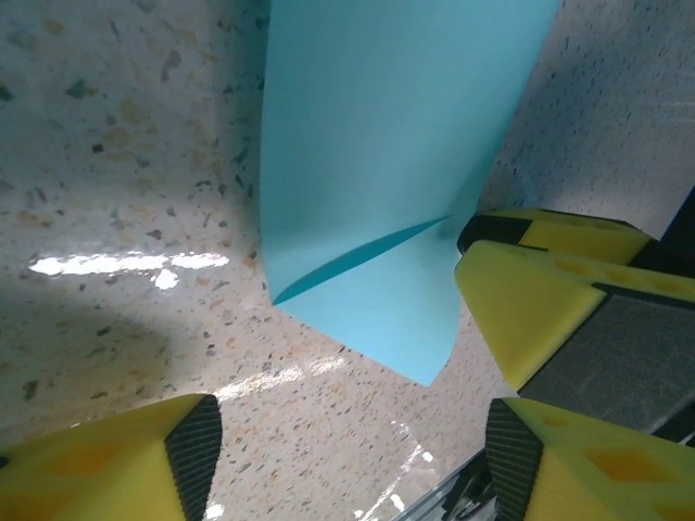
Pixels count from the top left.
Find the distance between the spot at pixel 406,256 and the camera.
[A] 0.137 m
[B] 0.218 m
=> [A] 0.137 m
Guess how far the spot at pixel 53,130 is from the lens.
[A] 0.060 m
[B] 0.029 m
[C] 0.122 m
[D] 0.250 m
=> [A] 0.060 m
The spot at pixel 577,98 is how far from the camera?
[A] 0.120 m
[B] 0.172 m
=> [B] 0.172 m
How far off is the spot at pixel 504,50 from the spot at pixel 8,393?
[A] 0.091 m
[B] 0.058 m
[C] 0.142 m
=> [C] 0.142 m
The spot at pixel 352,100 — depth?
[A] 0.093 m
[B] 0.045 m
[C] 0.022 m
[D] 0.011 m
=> [A] 0.093 m
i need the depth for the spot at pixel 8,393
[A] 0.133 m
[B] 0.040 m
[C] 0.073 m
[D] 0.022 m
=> [C] 0.073 m
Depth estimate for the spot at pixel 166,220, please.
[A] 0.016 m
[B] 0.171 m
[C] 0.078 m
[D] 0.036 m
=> [C] 0.078 m
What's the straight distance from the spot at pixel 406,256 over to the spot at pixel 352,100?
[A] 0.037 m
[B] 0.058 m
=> [B] 0.058 m
